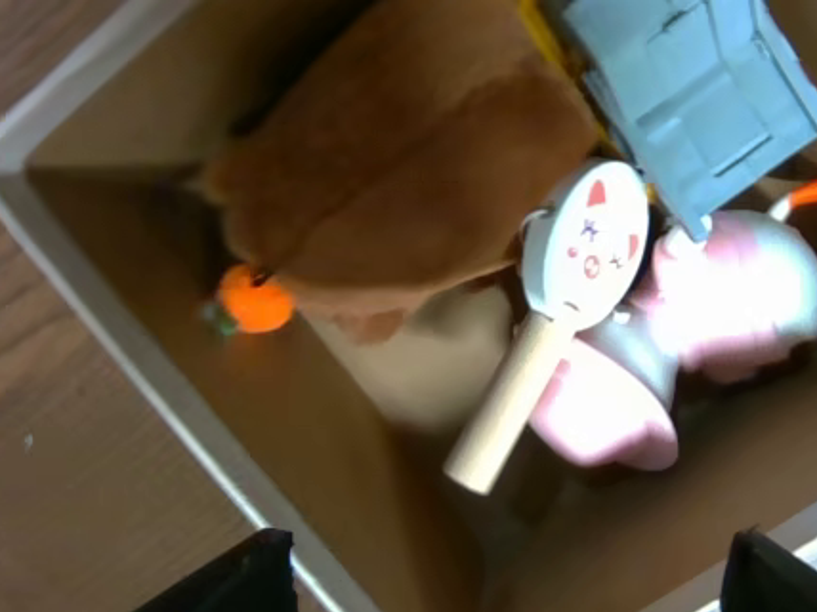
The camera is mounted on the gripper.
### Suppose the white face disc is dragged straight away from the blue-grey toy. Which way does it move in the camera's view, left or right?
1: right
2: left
2

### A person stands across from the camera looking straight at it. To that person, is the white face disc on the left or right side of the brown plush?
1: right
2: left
2

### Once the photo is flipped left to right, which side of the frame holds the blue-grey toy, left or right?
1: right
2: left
2

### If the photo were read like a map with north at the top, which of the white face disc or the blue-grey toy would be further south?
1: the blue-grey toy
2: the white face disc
2

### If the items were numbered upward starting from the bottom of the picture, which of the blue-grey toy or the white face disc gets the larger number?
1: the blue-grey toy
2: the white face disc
1

